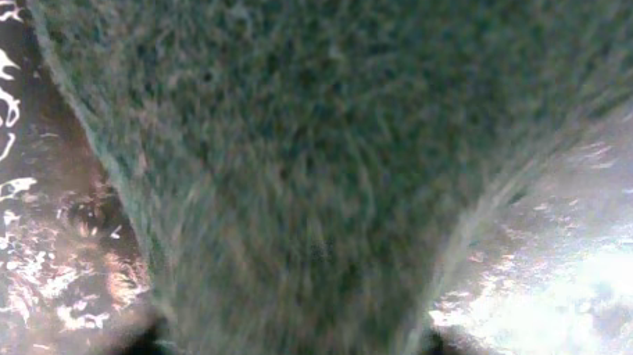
<question>Give the depth of pixel (615, 318) relative to the camera.</question>
<answer>around 107 mm</answer>
<question>What depth would a depth sensor at the camera report for pixel (61, 322)?</question>
<answer>around 91 mm</answer>
<question>I need to know: is pixel (34, 169) over 100 mm from the camera? (yes/no)</question>
<answer>no</answer>
<question>depth check: pixel (31, 0) vs pixel (57, 250), which is farther</question>
<answer>pixel (57, 250)</answer>
<question>I want to know how far pixel (56, 332) is from the camera.</question>
<answer>around 93 mm</answer>
<question>Pixel (15, 293) is how far from the camera?</question>
<answer>around 85 mm</answer>
